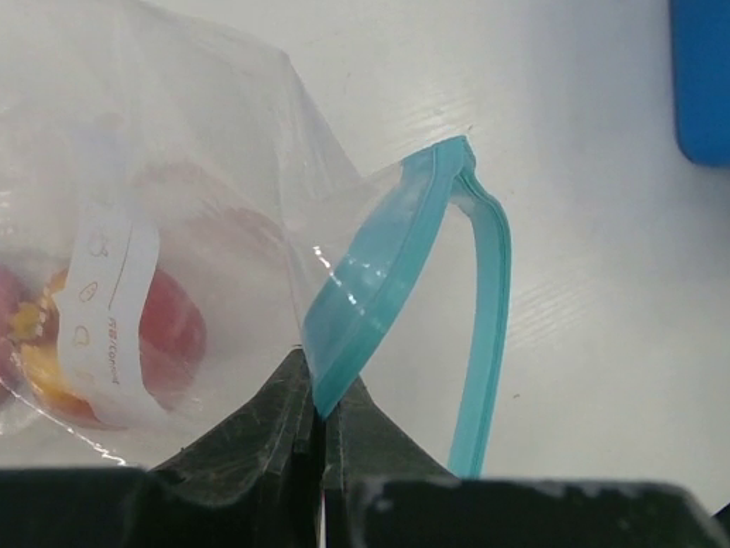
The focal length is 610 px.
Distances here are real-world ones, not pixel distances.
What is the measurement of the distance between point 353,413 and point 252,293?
7.90 inches

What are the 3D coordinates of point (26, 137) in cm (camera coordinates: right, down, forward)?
(-15.2, -6.1, 27.1)

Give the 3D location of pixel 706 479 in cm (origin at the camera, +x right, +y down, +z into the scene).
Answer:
(23.2, 14.0, 41.6)

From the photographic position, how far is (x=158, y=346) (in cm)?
25.9

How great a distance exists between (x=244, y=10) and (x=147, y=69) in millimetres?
70

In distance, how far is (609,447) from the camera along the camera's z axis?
392 millimetres

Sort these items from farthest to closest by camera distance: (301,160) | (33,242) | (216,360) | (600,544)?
(301,160) > (216,360) > (33,242) > (600,544)

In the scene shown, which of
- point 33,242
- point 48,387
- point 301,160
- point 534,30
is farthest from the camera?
point 534,30

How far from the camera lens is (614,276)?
403mm

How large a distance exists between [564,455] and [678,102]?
25.1 cm

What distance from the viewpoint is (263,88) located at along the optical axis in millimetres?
329

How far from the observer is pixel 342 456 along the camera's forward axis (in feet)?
0.279

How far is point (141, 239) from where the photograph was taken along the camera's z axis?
217 mm

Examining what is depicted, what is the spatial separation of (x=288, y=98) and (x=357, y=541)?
0.326 metres

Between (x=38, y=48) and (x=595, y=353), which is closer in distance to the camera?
(x=38, y=48)

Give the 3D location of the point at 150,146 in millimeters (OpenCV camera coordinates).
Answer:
(-102, -60, 288)

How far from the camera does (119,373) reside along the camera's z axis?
21.3 cm

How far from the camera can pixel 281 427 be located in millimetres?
96

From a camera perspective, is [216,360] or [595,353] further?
[595,353]

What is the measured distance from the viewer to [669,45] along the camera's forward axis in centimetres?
43.5

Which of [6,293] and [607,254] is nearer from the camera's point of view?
[6,293]

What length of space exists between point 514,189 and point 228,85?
182 millimetres

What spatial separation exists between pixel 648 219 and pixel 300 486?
0.382 meters
